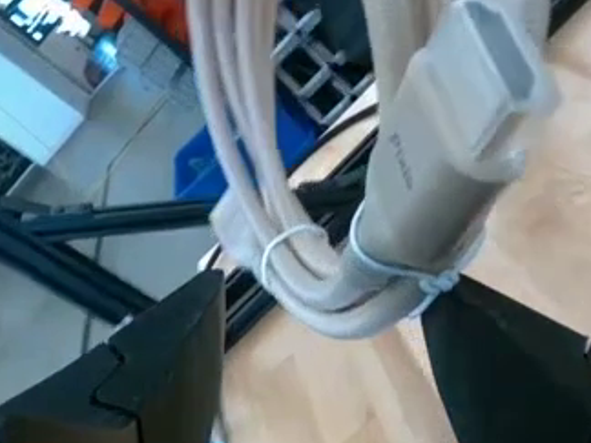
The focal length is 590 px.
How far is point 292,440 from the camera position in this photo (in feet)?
1.53

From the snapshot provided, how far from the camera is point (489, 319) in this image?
0.08 m

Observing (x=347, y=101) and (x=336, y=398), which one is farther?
(x=347, y=101)

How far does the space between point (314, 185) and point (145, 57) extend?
224.9 cm

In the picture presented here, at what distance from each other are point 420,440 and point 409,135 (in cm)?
34.8

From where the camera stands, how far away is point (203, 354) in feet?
0.27

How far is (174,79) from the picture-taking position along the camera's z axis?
8.686 feet

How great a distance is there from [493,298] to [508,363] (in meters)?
0.01

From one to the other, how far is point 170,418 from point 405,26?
63 millimetres

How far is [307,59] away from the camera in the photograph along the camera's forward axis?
2.15 meters

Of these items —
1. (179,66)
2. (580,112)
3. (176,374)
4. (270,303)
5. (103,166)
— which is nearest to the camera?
(176,374)

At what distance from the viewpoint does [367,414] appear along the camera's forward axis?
42.9cm

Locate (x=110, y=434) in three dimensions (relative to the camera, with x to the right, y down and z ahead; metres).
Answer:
(-0.016, 0.018, 0.050)

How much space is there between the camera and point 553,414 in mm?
68

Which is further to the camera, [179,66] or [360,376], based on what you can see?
[179,66]

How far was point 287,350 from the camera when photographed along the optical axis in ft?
1.76

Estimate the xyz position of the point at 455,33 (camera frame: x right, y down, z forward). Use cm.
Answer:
(2.0, -2.3, 7.3)

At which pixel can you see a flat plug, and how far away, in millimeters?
(482, 68), 70 millimeters
